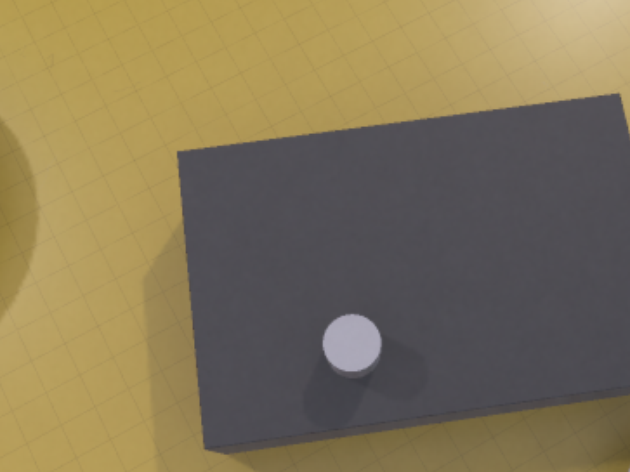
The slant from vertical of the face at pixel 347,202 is 90 deg.
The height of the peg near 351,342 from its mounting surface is 0.02m.
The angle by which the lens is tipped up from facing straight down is 18 deg.
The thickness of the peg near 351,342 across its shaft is 0.02m.
